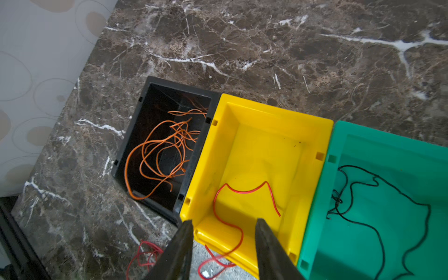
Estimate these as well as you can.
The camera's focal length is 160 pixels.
Q1. does the gripper need to shift right to line up with the yellow bin @ (256, 106)
(yes/no)
A1. Yes.

Q2. Along the gripper's pointing direction, would the yellow bin @ (256, 106) lie beyond a 7 centimeters advance? (yes/no)
A2. Yes.

